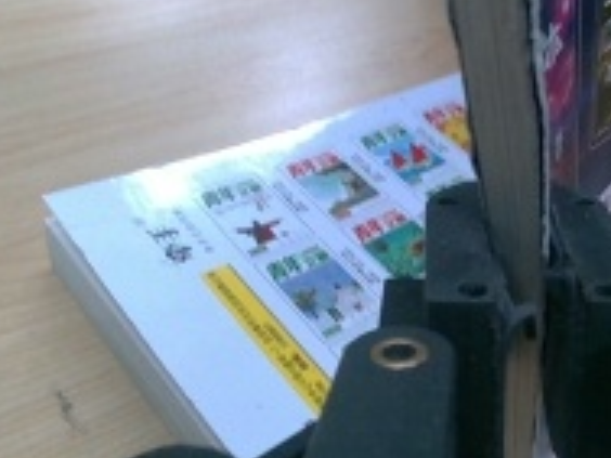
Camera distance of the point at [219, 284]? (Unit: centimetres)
20.9 centimetres
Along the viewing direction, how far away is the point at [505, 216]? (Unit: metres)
0.085 metres
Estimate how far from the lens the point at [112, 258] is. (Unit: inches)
8.3 inches
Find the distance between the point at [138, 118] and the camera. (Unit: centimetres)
30.0 centimetres
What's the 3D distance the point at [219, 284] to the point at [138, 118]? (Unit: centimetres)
11.8 centimetres
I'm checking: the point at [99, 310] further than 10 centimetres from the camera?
Yes
